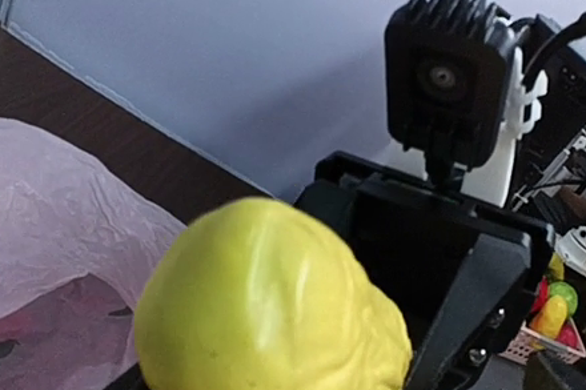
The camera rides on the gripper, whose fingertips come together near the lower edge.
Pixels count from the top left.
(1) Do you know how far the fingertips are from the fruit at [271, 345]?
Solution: Around 4.9 cm, I'd say.
